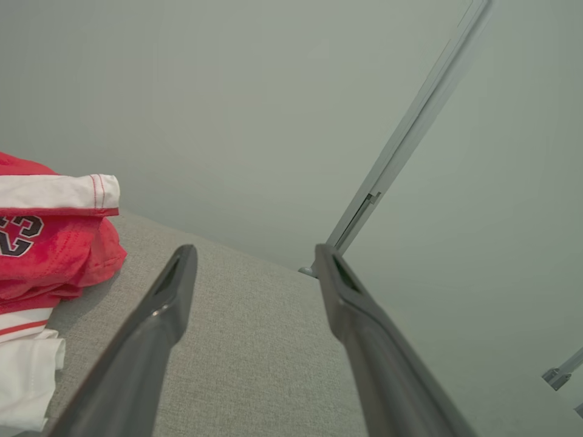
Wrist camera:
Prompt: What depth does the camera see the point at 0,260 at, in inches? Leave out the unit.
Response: 6.6

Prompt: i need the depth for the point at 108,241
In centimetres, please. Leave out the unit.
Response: 25.3

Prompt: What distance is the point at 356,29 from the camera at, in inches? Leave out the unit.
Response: 23.3

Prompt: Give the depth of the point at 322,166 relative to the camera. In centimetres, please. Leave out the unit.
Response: 70.5

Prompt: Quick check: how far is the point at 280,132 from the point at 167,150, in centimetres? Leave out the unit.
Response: 25.2

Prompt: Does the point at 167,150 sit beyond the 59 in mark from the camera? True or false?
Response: false

